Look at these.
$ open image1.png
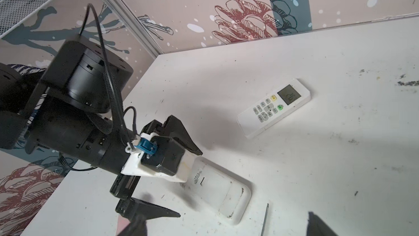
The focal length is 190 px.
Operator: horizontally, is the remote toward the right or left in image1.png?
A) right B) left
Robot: A
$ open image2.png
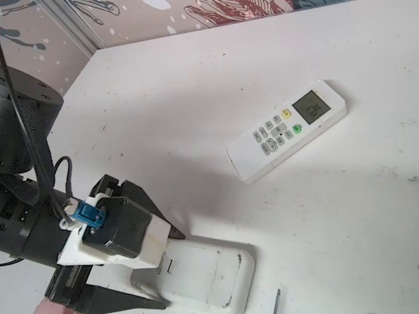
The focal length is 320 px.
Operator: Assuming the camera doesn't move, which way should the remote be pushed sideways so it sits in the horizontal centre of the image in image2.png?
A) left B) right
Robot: A
